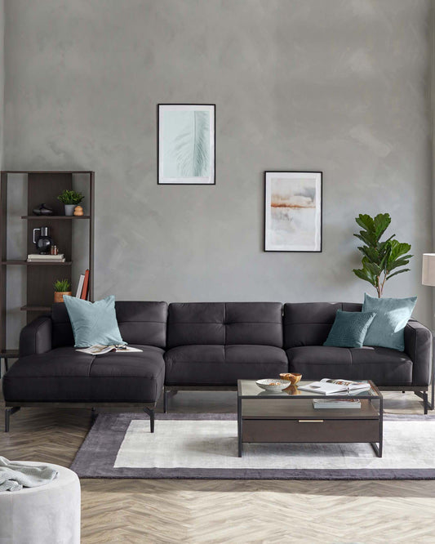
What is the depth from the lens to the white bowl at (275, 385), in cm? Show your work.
Opposite edges: (255, 383), (289, 384)
Real span parallel to the image plane ≈ 22.0 cm
Span in the image = √((289 - 255)² + (384 - 383)²) = 34 px
Focal length ≈ 680 px
Depth = focal length · real span / span in the image = 680 · 22.0 / 34 = 440.0 cm
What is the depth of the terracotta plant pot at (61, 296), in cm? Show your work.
Opposite edges: (54, 295), (71, 295)
Real span parallel to the image plane ≈ 16.1 cm
Span in the image = 71 - 54 = 17 px
Depth = focal length · real span / span in the image = 680 · 16.1 / 17 = 644.0 cm
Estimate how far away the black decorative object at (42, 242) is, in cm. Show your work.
Opposite edges: (42, 226), (42, 254)
Real span parallel to the image plane ≈ 26.6 cm
Span in the image = 254 - 226 = 28 px
Depth = focal length · real span / span in the image = 680 · 26.6 / 28 = 646.0 cm
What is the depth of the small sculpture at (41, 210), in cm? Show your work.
Opposite edges: (32, 211), (53, 211)
Real span parallel to the image plane ≈ 19.3 cm
Span in the image = 53 - 32 = 21 px
Depth = focal length · real span / span in the image = 680 · 19.3 / 21 = 625.0 cm
